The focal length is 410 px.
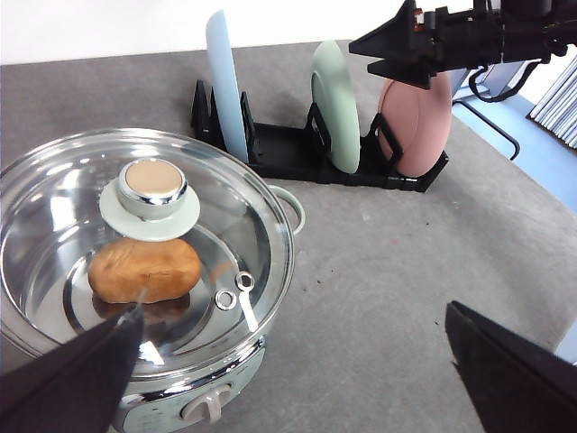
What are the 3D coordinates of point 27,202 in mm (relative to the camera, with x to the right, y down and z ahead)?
(-224, -11, 338)

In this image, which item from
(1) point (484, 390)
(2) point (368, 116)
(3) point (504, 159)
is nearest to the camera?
(1) point (484, 390)

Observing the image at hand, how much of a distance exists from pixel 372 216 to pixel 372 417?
1.004ft

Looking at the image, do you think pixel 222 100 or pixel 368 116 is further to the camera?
pixel 368 116

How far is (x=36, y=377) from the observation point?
7.0 centimetres

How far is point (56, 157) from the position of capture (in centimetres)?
35.7

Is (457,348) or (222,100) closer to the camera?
(457,348)

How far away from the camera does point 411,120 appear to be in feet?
2.060

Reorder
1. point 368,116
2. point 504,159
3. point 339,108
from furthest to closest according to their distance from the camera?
point 504,159 → point 368,116 → point 339,108

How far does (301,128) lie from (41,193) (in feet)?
1.459

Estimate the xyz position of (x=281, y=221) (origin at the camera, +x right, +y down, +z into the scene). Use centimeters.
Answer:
(-1.8, 0.5, 39.4)

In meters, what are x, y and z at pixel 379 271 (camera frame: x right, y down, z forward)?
(0.110, 0.079, 0.572)

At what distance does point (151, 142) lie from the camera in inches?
16.01

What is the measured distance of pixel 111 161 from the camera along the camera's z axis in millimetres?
390

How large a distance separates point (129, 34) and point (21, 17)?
0.168 meters

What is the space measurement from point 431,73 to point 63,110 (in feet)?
1.662

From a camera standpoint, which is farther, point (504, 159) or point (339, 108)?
point (504, 159)

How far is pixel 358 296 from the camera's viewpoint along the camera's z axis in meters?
0.532

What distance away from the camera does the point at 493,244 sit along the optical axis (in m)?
0.700

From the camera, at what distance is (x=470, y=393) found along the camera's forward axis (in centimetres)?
9.9

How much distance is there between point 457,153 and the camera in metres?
0.871

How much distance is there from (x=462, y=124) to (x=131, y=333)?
1011 millimetres

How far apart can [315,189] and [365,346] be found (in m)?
0.262
